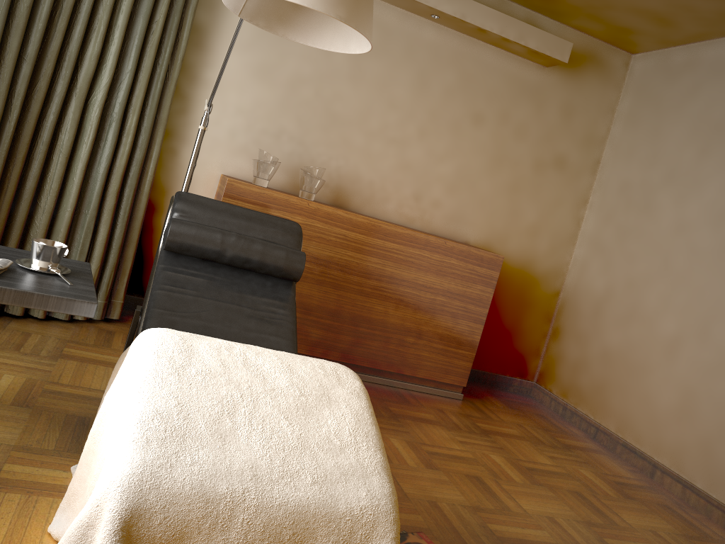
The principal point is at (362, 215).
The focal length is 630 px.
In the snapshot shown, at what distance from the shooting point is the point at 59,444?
191 centimetres

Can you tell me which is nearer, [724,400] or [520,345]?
[724,400]

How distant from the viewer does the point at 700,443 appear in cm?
309

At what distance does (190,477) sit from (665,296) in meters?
3.09

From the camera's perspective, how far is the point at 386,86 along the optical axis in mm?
3836

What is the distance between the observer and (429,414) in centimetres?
327

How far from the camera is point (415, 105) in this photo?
3907 millimetres

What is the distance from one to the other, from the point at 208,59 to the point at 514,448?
2.64 m

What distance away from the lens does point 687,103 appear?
3762mm

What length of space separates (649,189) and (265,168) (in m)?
2.35

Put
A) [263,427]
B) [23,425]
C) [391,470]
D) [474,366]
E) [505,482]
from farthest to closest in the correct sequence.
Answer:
[474,366]
[505,482]
[391,470]
[23,425]
[263,427]

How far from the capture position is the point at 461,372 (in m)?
3.70

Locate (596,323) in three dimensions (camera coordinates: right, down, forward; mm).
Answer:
(1490, 685, 3981)

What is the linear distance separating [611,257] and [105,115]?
3100 millimetres

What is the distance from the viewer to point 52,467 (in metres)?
1.77

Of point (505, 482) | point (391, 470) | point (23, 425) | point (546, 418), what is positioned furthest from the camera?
point (546, 418)

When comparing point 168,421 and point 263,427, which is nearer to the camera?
point 168,421

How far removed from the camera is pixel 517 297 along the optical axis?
427 cm

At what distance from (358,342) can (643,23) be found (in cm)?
254

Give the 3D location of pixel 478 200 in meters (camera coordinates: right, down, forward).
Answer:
(0.77, -0.10, 4.11)

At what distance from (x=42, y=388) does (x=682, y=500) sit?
9.73ft

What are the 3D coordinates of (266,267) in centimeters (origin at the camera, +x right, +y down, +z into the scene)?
(-39, 21, 252)

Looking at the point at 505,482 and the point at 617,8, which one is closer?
the point at 505,482
